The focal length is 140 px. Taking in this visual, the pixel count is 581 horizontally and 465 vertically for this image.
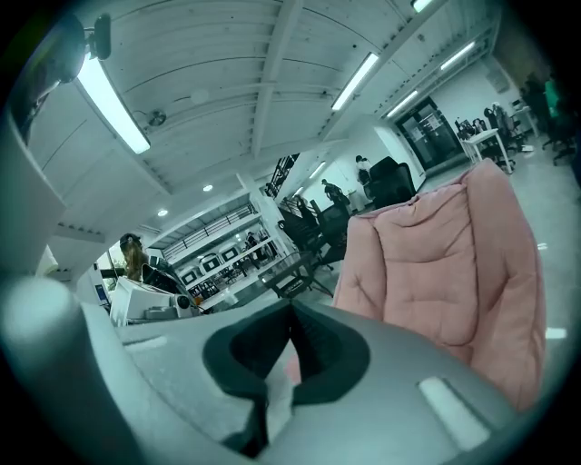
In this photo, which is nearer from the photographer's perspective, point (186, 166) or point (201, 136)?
point (201, 136)

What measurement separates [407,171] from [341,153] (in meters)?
3.74

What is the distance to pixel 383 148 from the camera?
3.07 meters

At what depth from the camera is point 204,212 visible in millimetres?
1959

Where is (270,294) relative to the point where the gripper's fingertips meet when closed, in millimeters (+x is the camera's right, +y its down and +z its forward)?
(-384, 1123, 2375)

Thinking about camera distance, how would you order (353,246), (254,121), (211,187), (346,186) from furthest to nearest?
(346,186), (211,187), (254,121), (353,246)

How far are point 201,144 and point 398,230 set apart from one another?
9.285 ft

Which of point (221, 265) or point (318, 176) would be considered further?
point (318, 176)

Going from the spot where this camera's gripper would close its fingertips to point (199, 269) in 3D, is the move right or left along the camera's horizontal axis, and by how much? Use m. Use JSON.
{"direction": "left", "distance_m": 1.448}

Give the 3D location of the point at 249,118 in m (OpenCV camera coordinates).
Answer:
(-0.707, -1.968, 1.887)

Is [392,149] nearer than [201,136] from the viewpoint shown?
No

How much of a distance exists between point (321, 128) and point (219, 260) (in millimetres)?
3997

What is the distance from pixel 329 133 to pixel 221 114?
2.82 metres

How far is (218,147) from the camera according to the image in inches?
84.74

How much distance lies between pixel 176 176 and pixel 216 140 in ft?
3.53

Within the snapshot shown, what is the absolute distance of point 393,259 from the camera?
0.48m

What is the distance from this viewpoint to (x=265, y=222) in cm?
248.6

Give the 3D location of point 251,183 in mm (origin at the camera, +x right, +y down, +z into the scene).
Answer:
(-830, -1086, 2790)

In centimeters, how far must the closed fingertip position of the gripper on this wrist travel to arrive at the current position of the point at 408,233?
54.8

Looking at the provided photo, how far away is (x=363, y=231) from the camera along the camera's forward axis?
22.97 inches

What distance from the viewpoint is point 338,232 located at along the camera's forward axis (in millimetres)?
1884

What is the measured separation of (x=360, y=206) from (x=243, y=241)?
4020 millimetres

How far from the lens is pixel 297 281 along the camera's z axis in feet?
6.21

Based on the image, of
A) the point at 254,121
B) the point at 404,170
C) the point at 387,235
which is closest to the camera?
the point at 387,235

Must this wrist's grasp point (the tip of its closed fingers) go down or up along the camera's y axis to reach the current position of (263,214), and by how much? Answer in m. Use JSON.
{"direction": "up", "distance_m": 0.400}

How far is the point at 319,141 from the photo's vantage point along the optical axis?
344.7cm

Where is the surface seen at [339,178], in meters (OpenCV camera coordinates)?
(1.772, -2.007, 4.647)
